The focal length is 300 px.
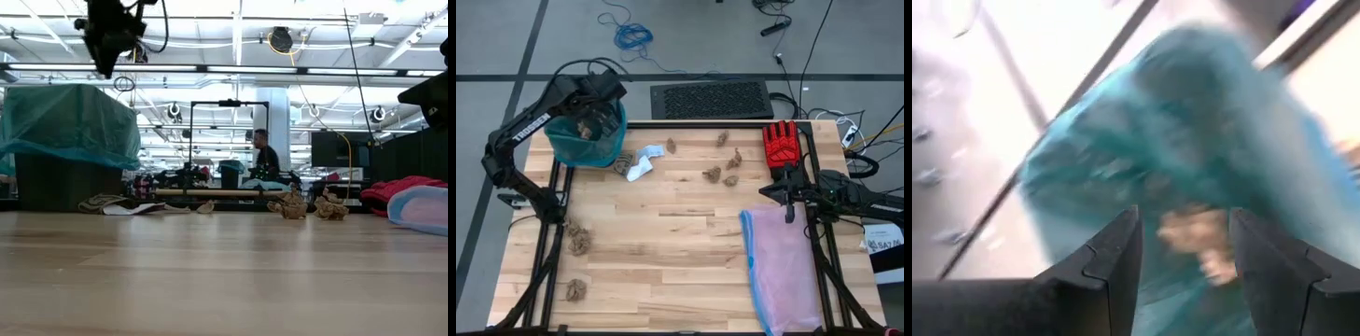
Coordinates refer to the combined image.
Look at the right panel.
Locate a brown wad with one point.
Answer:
(1195, 237)

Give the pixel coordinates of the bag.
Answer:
(1236, 122)

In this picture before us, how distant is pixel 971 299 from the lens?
0.036 metres

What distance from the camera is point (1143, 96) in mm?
192

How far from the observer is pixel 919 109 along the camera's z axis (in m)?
2.776

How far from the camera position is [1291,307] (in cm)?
6.3

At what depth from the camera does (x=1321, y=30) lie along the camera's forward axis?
30.9 centimetres

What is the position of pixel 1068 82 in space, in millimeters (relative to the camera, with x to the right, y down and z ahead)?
(-352, -456, 1655)

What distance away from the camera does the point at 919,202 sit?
2.741m

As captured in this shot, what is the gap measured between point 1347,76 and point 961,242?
8.553 feet

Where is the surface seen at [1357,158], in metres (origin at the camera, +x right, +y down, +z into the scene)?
(0.233, -0.010, 0.295)

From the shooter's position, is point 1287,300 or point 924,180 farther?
point 924,180

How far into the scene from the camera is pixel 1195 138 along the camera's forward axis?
210 mm

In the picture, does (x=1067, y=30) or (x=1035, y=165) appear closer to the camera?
(x=1035, y=165)

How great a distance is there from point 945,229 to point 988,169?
759mm

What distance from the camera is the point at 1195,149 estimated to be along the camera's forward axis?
0.215m

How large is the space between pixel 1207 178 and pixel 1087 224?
4.18 inches

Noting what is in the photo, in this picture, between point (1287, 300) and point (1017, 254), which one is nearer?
point (1287, 300)

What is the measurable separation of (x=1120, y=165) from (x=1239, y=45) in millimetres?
145
